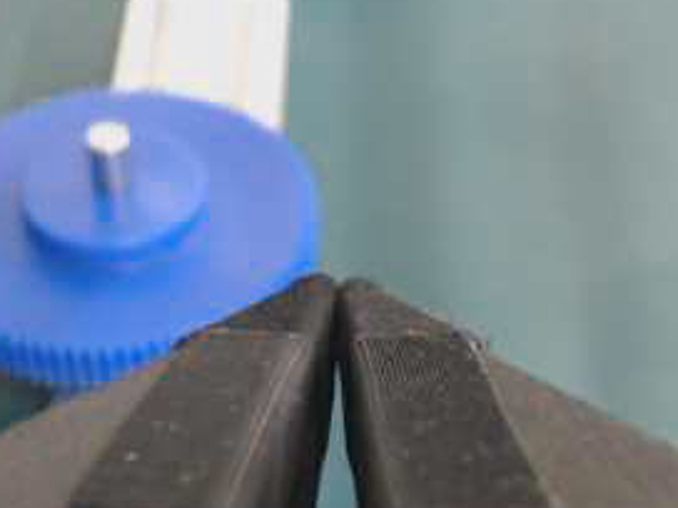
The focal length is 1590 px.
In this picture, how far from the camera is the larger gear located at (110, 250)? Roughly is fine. 0.46 metres
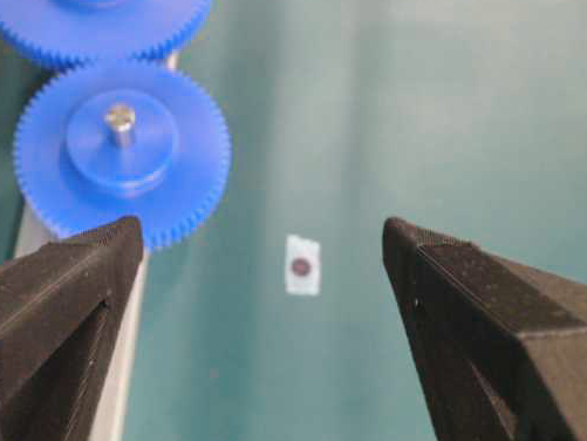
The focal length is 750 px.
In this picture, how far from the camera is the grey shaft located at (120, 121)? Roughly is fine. 0.32 metres
